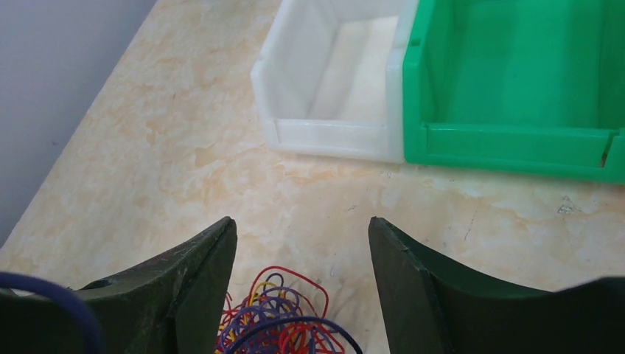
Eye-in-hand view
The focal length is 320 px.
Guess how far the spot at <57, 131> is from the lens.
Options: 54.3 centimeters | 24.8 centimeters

54.3 centimeters

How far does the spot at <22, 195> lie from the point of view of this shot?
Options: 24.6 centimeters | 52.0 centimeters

52.0 centimeters

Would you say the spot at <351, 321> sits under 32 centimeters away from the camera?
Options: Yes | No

Yes

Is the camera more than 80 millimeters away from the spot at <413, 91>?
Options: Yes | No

Yes

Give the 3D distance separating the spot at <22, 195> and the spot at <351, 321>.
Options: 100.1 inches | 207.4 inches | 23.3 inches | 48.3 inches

23.3 inches

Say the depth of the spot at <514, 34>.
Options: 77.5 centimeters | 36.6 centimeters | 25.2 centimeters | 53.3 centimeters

25.2 centimeters

